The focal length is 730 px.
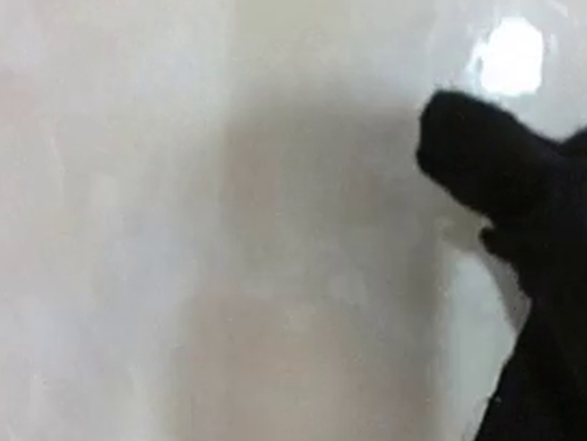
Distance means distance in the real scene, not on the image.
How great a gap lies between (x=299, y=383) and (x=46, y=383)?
0.05m

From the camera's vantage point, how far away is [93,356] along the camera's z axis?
12.5 cm

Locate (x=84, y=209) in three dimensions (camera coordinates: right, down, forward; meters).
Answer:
(-0.036, -0.002, 0.122)

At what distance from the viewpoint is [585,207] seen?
0.353ft

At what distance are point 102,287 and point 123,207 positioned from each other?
0.57 inches

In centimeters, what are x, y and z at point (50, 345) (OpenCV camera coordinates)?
(-4.4, 2.2, 12.7)

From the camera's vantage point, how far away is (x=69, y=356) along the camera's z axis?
126 millimetres

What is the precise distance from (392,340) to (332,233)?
0.02m

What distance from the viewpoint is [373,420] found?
117mm

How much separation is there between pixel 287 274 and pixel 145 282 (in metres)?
0.02

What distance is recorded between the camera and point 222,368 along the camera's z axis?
12.1 centimetres

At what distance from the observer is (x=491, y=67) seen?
0.11 m

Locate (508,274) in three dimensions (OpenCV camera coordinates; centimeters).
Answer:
(3.3, 0.9, 11.1)

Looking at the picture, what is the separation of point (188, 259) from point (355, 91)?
38 millimetres

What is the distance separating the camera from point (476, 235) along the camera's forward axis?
0.11 metres

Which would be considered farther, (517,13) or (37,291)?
(37,291)

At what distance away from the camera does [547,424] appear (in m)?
0.11

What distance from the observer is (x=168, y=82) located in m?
0.12
